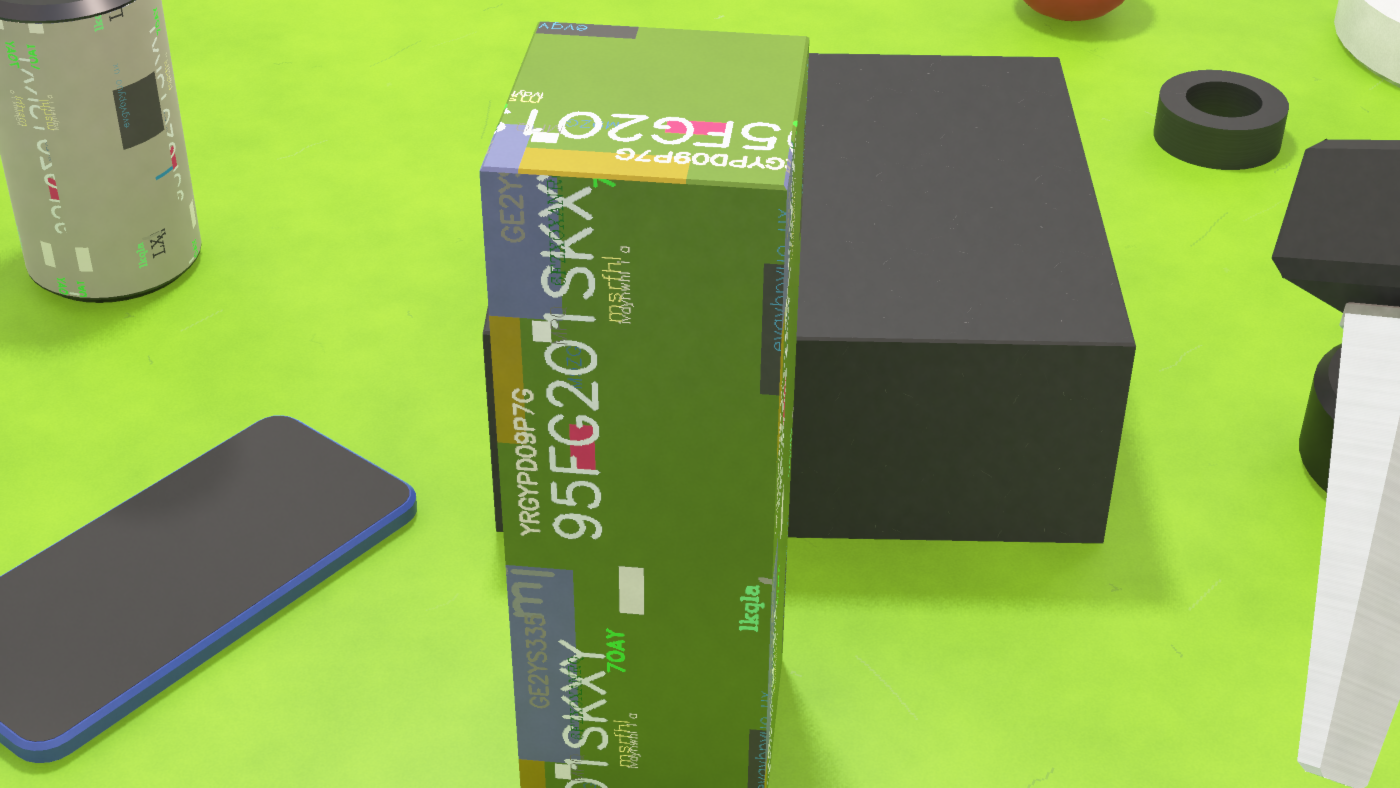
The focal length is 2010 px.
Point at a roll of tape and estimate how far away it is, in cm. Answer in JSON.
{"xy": [1220, 119], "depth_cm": 83.9}
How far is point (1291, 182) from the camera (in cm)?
83.5
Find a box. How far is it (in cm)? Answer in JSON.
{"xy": [646, 396], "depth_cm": 46.2}
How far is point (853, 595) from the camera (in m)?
0.629
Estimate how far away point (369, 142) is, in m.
0.857
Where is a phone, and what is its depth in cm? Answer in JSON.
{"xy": [180, 577], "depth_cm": 62.1}
